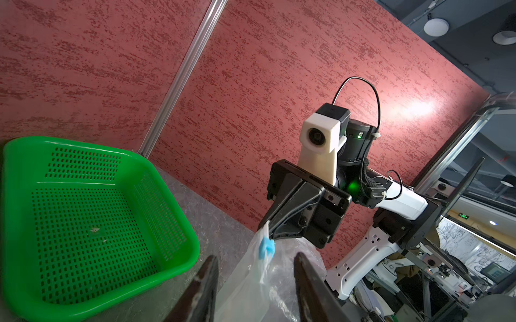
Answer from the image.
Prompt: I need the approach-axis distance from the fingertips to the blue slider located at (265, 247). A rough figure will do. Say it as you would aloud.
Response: Three centimetres.

